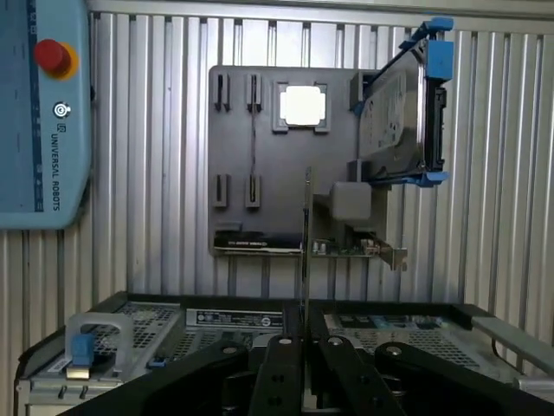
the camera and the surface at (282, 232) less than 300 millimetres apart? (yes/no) No.
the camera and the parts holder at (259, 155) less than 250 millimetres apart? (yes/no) No.
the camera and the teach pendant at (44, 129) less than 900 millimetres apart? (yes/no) Yes.
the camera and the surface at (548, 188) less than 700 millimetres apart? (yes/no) Yes.
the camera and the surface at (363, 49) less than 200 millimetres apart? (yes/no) No.
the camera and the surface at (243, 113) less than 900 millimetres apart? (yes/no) Yes.
